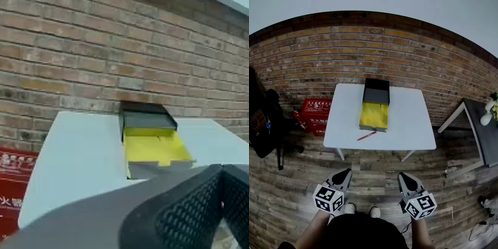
the box near column 151, row 146 distance to camera (inches):
25.8
spatial distance the box near column 151, row 146 to the spot at column 191, row 36 (inches):
22.7
measured depth of the spot at column 159, row 41 (inches):
31.4
the spot at column 191, row 160 depth value (inches):
19.4
